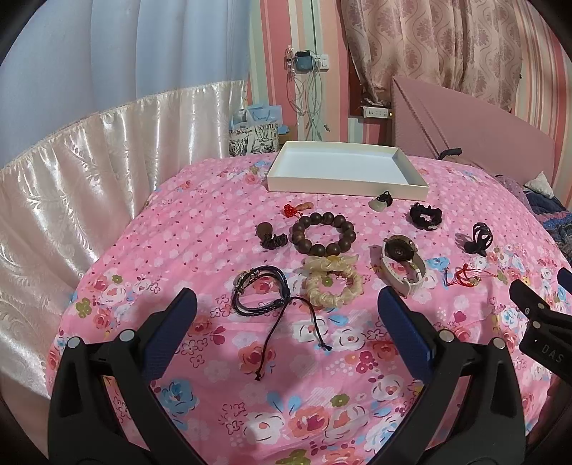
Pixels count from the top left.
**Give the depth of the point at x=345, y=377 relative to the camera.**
About 16.1 cm.

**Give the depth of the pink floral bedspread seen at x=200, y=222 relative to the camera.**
About 35.0 cm.

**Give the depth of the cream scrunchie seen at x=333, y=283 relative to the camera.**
About 25.5 cm.

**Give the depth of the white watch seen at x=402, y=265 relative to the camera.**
About 26.5 cm.

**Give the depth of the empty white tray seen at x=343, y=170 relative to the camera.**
About 50.2 cm.

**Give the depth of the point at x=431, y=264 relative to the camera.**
About 25.8 cm.

